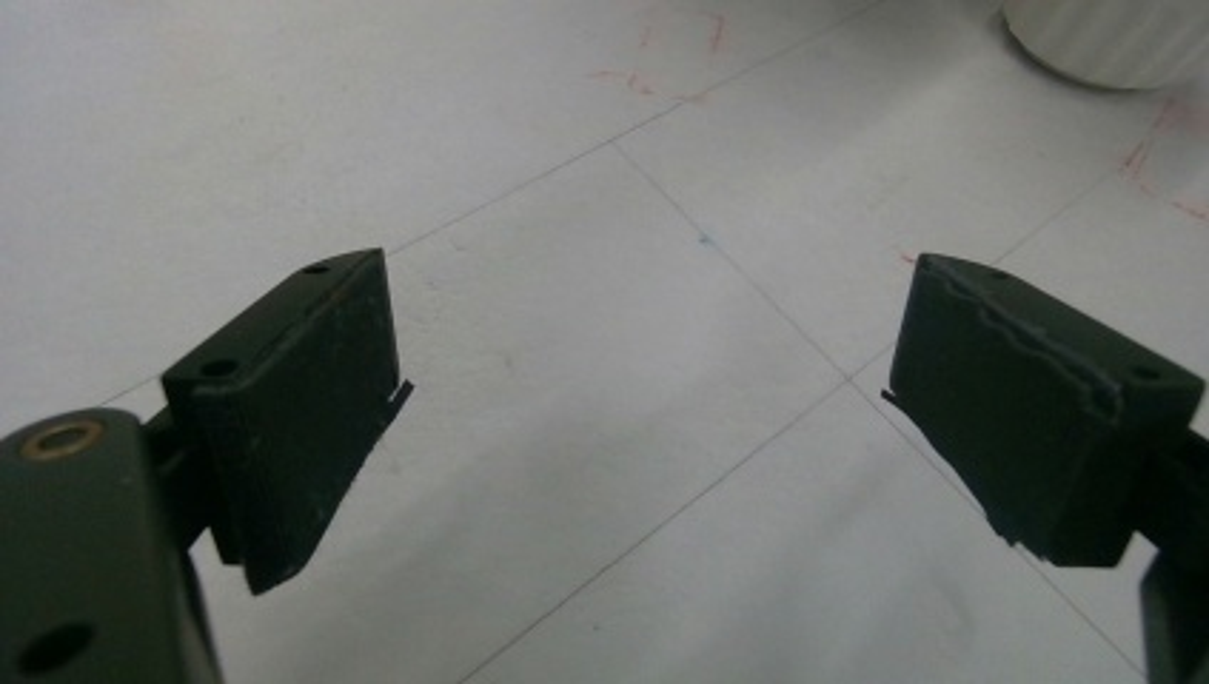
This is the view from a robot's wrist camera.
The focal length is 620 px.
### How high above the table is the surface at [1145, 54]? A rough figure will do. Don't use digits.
Eighteen millimetres

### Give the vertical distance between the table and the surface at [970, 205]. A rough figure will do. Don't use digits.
Zero millimetres

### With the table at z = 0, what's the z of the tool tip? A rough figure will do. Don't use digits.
Thirty-six millimetres

